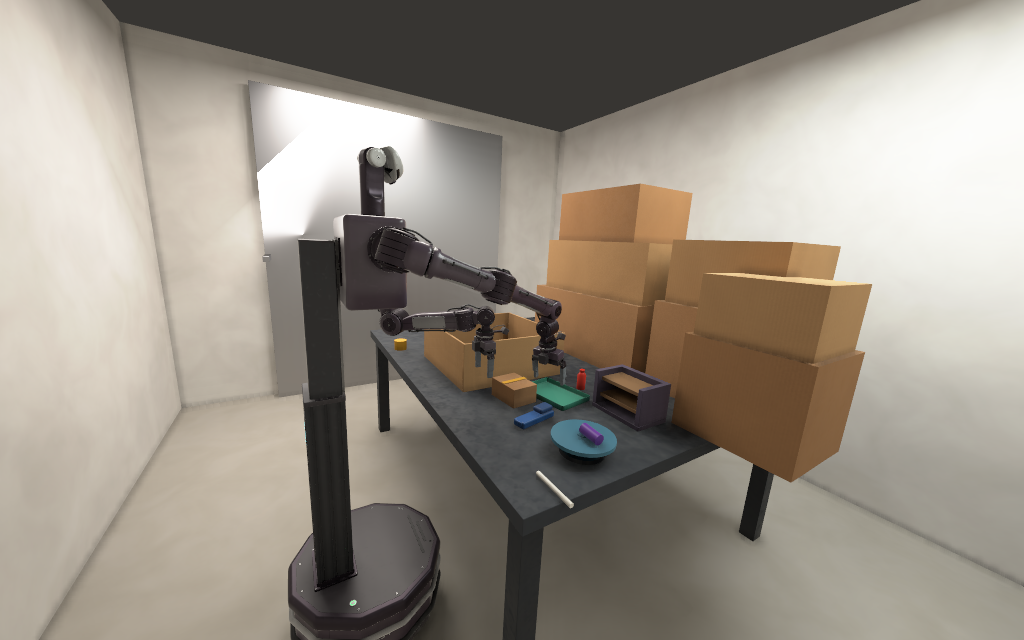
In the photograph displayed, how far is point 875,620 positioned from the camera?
1.431 metres

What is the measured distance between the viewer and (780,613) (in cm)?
144.1

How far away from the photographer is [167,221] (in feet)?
8.446

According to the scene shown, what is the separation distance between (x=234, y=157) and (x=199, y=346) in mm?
1479

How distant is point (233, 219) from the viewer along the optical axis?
2761 mm

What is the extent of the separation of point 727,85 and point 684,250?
1834 millimetres

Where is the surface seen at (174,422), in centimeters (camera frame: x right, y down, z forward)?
(-246.8, 74.9, 262.4)

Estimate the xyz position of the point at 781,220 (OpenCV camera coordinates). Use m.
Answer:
(1.736, -0.641, 2.311)

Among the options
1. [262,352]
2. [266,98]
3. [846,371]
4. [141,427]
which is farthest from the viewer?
[262,352]

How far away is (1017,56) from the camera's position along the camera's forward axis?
153.4 cm

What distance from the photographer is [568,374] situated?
1855 millimetres

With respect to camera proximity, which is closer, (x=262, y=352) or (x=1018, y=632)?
(x=1018, y=632)

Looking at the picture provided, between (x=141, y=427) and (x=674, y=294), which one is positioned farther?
(x=141, y=427)

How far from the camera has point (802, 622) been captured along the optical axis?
55.49 inches

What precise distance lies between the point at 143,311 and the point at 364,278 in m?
2.321

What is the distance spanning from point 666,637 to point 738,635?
28.0 centimetres

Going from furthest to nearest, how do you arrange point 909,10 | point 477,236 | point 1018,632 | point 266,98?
point 477,236 > point 266,98 > point 909,10 > point 1018,632

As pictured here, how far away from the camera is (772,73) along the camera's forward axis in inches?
90.44

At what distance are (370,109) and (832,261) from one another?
10.806 ft

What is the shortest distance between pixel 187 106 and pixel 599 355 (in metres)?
3.268

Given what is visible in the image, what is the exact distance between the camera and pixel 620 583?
60.47 inches

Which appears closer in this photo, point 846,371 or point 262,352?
point 846,371

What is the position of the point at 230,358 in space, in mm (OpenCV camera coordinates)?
(-2301, 315, 2933)
